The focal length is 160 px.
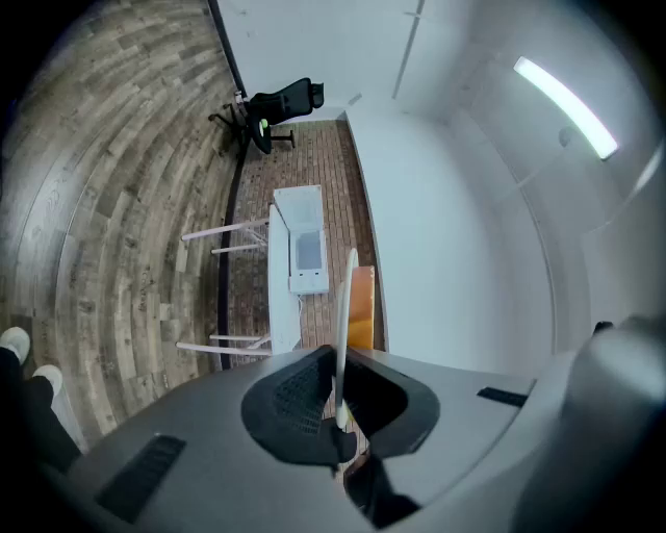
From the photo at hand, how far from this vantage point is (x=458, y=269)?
1.18 m

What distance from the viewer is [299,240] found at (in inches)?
42.46

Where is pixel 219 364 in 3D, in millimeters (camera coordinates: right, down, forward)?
(-944, 818, 1019)

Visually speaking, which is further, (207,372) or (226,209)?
(226,209)

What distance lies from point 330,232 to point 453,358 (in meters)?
1.54

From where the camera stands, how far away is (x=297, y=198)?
29.96 inches

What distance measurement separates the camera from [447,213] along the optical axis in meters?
1.29

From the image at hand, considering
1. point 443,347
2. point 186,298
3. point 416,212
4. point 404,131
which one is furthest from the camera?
point 404,131

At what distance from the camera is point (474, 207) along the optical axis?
1.32 m

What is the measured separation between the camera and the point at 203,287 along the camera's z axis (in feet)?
3.39

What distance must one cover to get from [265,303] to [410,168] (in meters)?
1.94

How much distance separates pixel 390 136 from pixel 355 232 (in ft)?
4.52

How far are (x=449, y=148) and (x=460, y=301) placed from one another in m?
2.01

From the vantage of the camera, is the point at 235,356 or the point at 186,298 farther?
the point at 235,356

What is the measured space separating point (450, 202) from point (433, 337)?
1320 millimetres

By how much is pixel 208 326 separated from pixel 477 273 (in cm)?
239.0

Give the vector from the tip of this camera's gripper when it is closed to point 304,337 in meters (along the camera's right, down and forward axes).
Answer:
(-0.225, 0.502, 1.051)

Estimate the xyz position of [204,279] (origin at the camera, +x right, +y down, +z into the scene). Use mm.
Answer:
(-1019, 99, 1052)

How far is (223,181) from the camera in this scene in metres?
1.31

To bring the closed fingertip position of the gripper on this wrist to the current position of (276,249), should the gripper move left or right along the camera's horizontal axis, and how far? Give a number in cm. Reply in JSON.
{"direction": "left", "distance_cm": 29.1}

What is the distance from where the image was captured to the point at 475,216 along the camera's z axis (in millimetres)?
1297

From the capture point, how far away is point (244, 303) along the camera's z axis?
3.946ft

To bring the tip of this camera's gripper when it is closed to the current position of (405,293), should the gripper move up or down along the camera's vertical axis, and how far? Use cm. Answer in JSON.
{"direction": "down", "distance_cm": 14.6}

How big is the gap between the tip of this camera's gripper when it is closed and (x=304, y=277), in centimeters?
86.6

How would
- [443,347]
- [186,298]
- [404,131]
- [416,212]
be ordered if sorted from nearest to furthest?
[186,298], [443,347], [416,212], [404,131]

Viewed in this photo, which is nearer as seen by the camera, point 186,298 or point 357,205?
point 186,298

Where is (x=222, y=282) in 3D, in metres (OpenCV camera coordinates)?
(-0.973, 0.138, 1.224)
